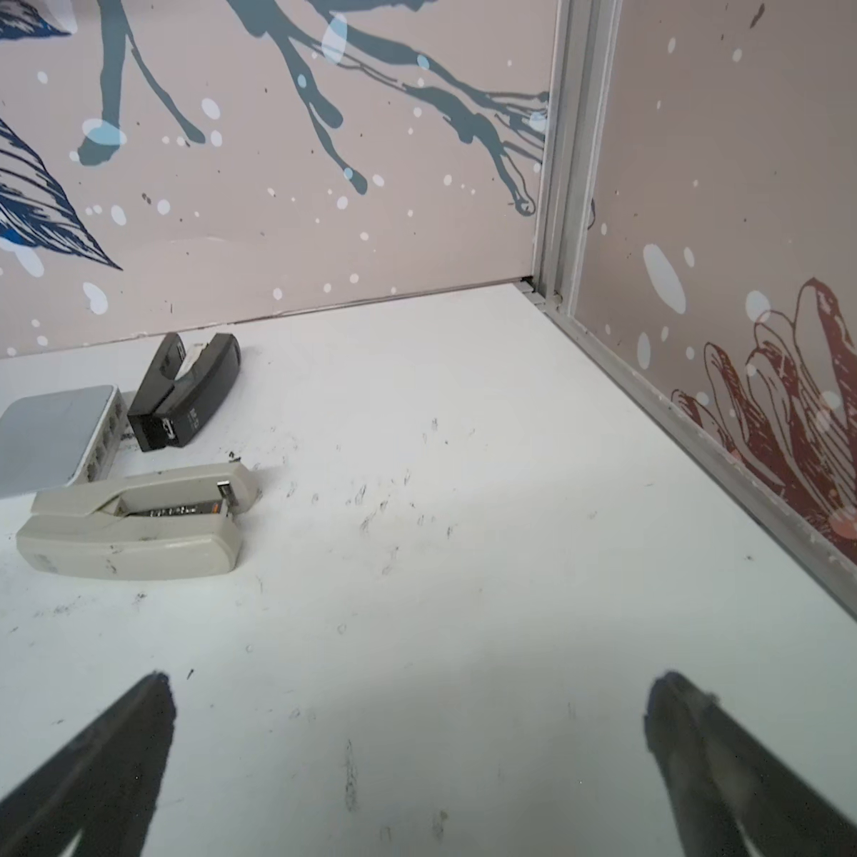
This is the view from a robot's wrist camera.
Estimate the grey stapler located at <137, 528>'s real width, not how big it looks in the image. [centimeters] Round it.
The grey stapler located at <137, 528> measures 5 cm across.
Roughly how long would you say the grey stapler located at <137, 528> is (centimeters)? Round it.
The longest visible dimension of the grey stapler located at <137, 528> is 10 cm.
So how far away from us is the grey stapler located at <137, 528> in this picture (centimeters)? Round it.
The picture puts the grey stapler located at <137, 528> at a depth of 22 cm.
